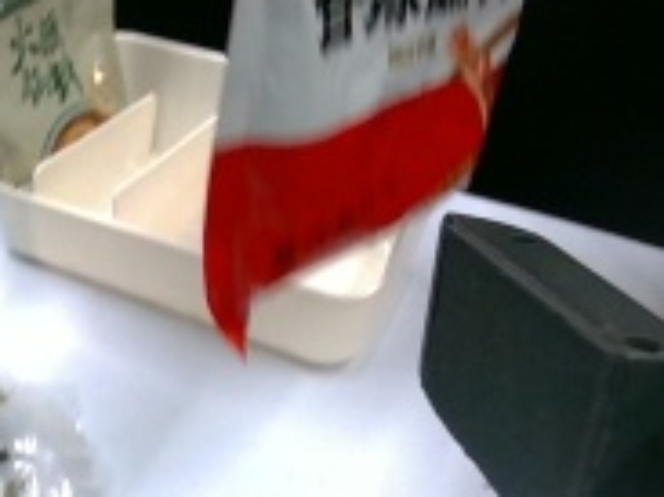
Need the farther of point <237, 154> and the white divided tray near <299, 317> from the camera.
the white divided tray near <299, 317>
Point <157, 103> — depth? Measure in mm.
501 mm
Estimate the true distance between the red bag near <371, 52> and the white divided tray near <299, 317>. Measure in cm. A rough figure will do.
17 cm
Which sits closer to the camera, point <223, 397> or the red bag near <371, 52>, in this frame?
the red bag near <371, 52>
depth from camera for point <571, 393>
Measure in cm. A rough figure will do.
9 cm
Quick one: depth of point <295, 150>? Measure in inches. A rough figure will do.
9 in
